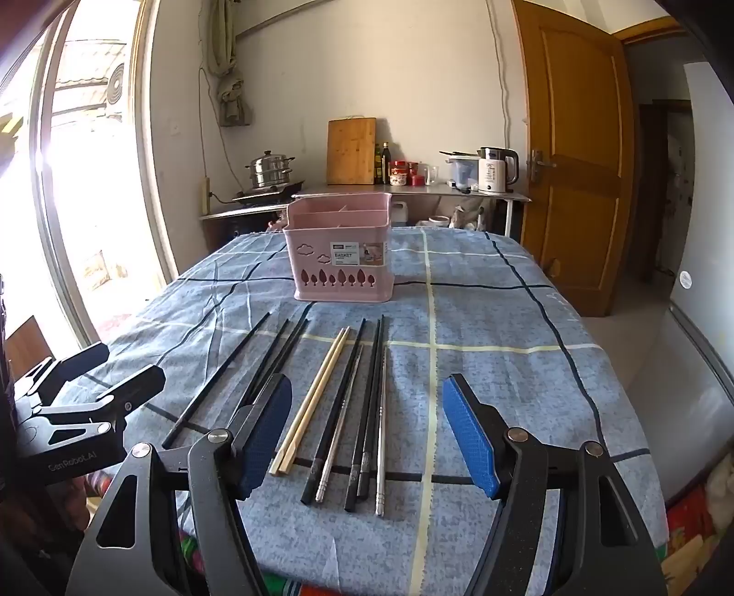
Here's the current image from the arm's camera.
Range to the spot at pixel (171, 274)? In centimetres, please. Leave out the unit.
Answer:
138.9
Distance of the spot at pixel (499, 193) from the lens? In centimetres, please. Leave out the unit.
Answer:
117.3
how far away is the spot at pixel (558, 250) from the camera in this shot
In centimetres, please. Leave out the unit.
Answer:
133.5
The spot at pixel (301, 433) — depth? In centimetres, please. Leave out the unit.
Answer:
21.7
What is the direct line distance between the spot at pixel (519, 325) and the spot at pixel (301, 433)? In centimetres, please. Leave out the unit.
Answer:
28.5
So how far away from us is the spot at pixel (519, 325) in this picture? In centimetres, please. Leave out the unit.
Answer:
32.2
Ranking the spot at pixel (441, 507) and the spot at pixel (361, 377) by distance from the camera, which comes out farther?
Answer:
spot at pixel (361, 377)
